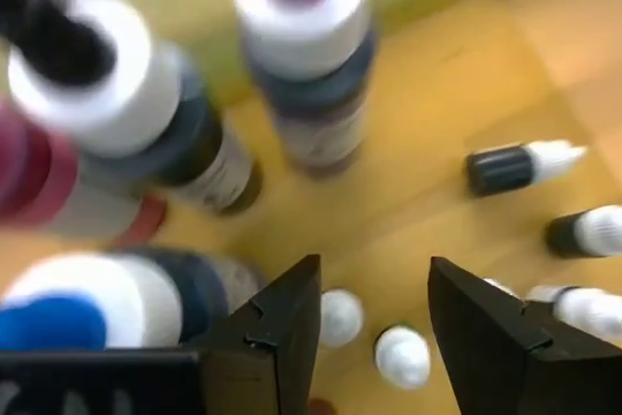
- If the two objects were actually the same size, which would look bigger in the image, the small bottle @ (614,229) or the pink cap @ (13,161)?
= the pink cap
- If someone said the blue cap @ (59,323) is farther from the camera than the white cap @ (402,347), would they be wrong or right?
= wrong
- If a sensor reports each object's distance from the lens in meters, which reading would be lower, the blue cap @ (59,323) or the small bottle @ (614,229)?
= the blue cap
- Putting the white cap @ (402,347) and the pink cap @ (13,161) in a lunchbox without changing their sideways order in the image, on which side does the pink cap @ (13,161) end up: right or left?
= left
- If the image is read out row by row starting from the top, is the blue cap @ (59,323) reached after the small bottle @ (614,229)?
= yes
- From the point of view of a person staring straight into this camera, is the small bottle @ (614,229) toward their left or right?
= left
